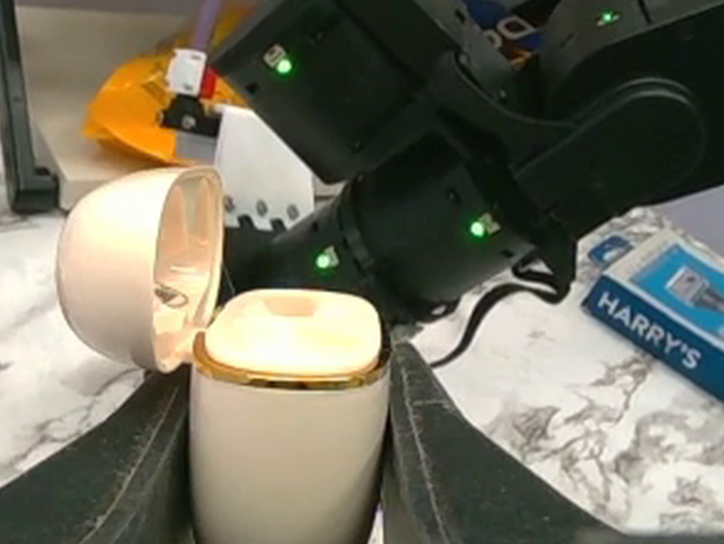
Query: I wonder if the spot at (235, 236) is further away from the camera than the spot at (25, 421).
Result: No.
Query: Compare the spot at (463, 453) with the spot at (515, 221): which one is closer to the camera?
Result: The spot at (463, 453).
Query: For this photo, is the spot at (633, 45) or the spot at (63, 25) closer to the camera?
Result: The spot at (633, 45).
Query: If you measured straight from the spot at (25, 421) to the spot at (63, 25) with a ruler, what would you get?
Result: 38.3 cm.
